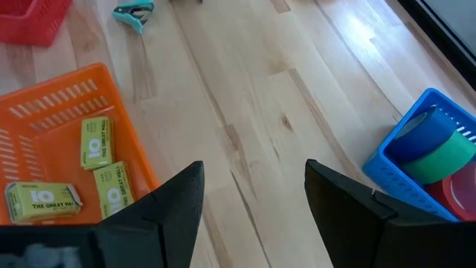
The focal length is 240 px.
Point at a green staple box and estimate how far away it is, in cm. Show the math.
Position in the image: (40, 201)
Endpoints: (41, 182), (46, 219)
Size in pixels = √((46 - 41)² + (219 - 182)²) = 37 px
Actual size ≈ 3.1 cm
Depth = focal length × actual size / size in pixels = 240 × 3.1 / 37 = 20.1 cm
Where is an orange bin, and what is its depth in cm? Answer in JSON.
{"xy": [45, 109], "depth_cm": 24.0}
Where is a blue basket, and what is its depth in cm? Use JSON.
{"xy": [396, 182], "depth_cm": 23.6}
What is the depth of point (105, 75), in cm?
23.8
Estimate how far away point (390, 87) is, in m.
0.33
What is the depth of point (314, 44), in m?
0.34
